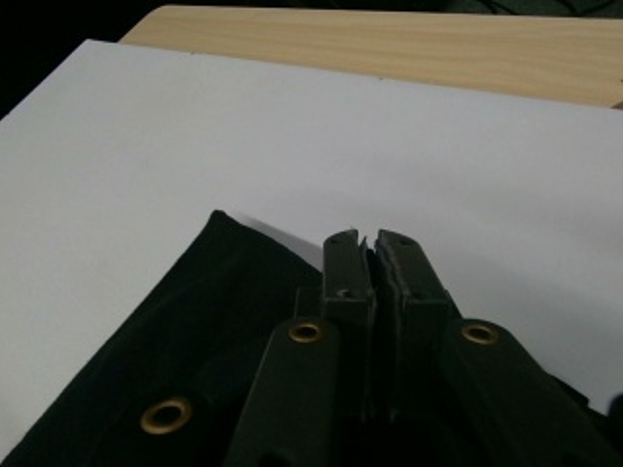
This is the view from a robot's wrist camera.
> how far away is the spot at (378, 199) from the camera in this shot
(A) 35.4 centimeters
(B) 21.7 centimeters
(C) 13.3 centimeters
(D) 8.2 centimeters
(B) 21.7 centimeters
> how far away is the cloth at (193, 322) from the camera in this shot
(A) 19.9 centimeters
(B) 37.3 centimeters
(A) 19.9 centimeters
> how far away is the spot at (388, 162) from the camera in this shot
(A) 12.2 centimeters
(B) 22.8 centimeters
(B) 22.8 centimeters
> how far away is the spot at (277, 139) from the camera in this shot
(A) 27.3 centimeters
(B) 12.8 centimeters
(C) 6.0 centimeters
(D) 2.8 centimeters
(A) 27.3 centimeters
